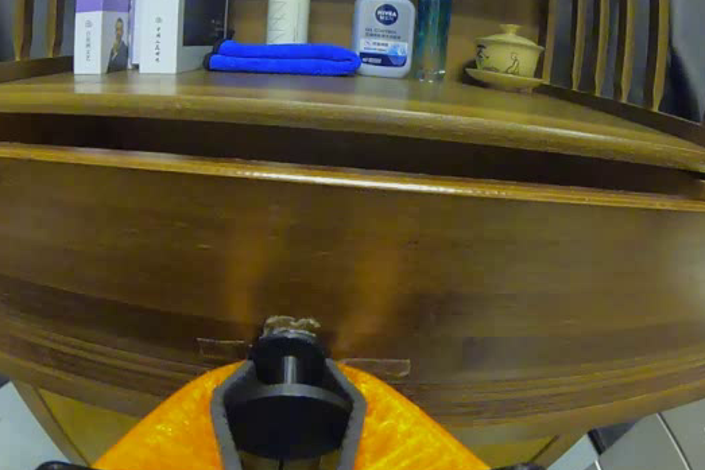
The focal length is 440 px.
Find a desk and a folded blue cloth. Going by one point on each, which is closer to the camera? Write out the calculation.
Desk: at (371, 107), depth ≈ 21.3 cm
Folded blue cloth: at (285, 57), depth ≈ 37.7 cm
Compare the depths: 21.3 < 37.7
Closer to the camera: desk
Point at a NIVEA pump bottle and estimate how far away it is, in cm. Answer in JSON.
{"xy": [384, 22], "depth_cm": 39.8}
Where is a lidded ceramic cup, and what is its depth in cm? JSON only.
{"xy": [508, 51], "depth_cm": 40.5}
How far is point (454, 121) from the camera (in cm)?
20.4
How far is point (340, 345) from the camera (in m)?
0.148
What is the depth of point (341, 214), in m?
0.131
